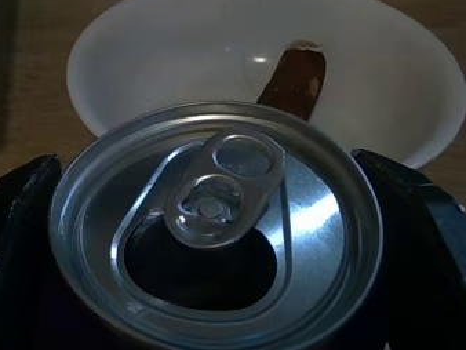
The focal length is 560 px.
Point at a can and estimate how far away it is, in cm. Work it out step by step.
Position in the image: (215, 228)
Opposite edges: (46, 276), (378, 276)
Span in pixels = 378 - 46 = 332 px
Actual span ≈ 4.5 cm
Depth = focal length * actual span / span in pixels = 560 * 4.5 / 332 = 7.6 cm
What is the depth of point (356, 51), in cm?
28.6
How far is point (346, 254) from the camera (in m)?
0.08
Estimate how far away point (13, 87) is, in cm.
32.9
